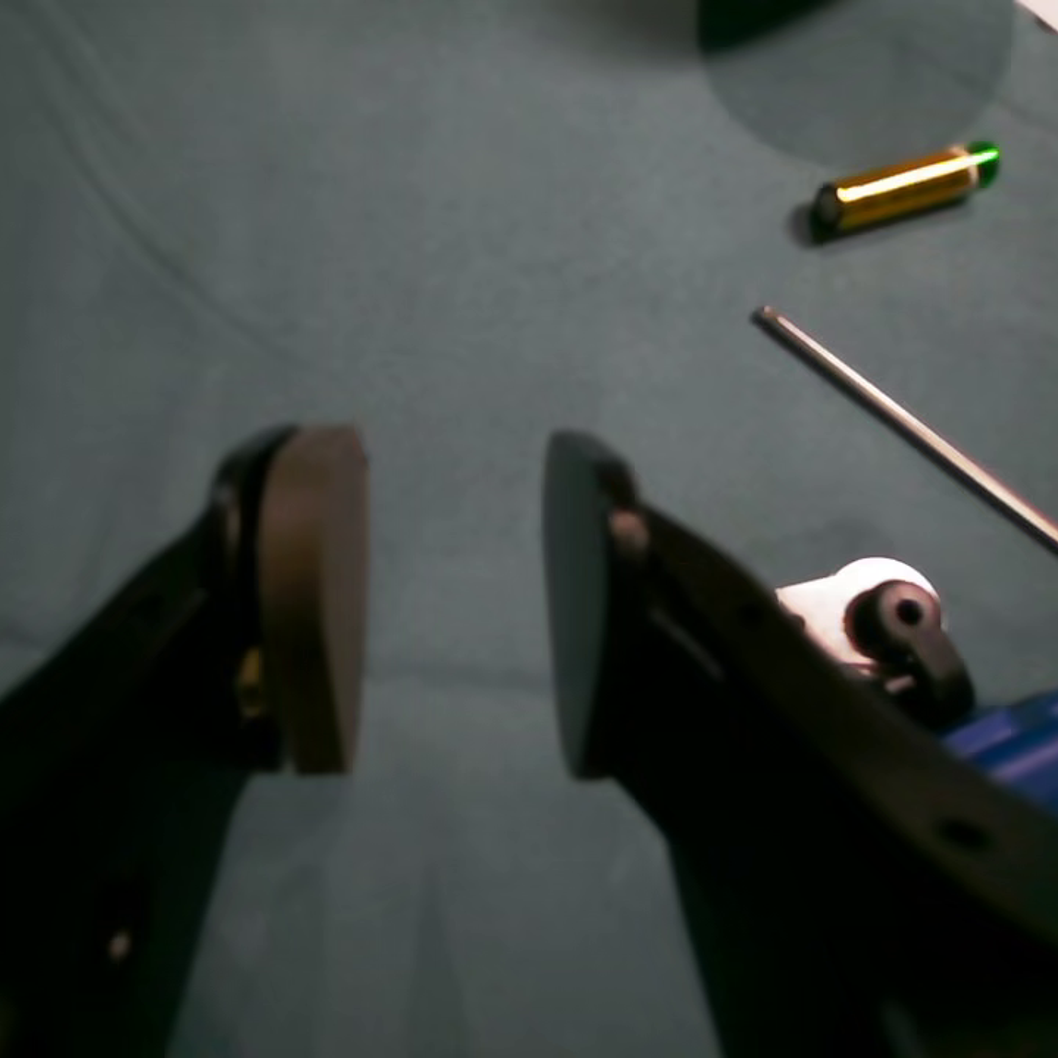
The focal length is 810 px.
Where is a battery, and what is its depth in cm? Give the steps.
Location: (900, 188)
Edges: (810, 215), (999, 161)
Size in pixels = √((999 - 810)² + (215 - 161)²) = 197 px
Physical size ≈ 5.7 cm
Depth = focal length · physical size / size in pixels = 810 · 5.7 / 197 = 23.4 cm
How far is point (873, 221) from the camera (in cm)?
23.7
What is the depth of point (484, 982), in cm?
20.5
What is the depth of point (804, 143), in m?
0.24
